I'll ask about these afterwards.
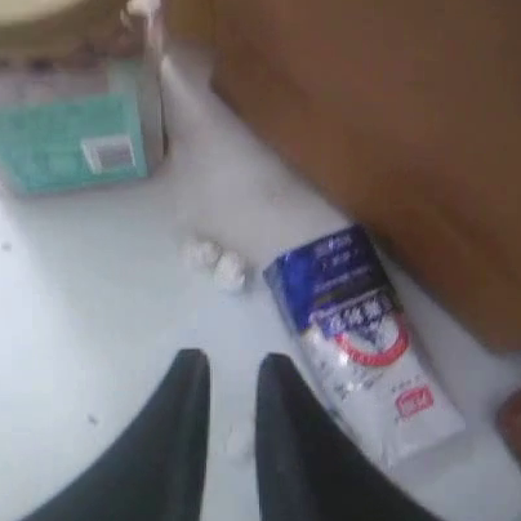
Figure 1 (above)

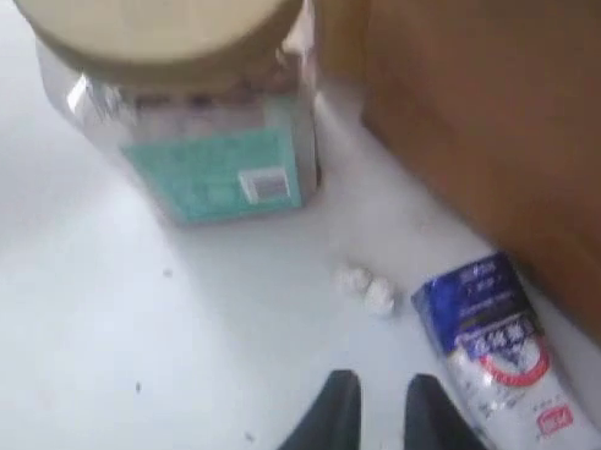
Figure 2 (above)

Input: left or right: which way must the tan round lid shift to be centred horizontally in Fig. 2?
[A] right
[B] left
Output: [A]
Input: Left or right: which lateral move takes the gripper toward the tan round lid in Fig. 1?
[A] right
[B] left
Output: [B]
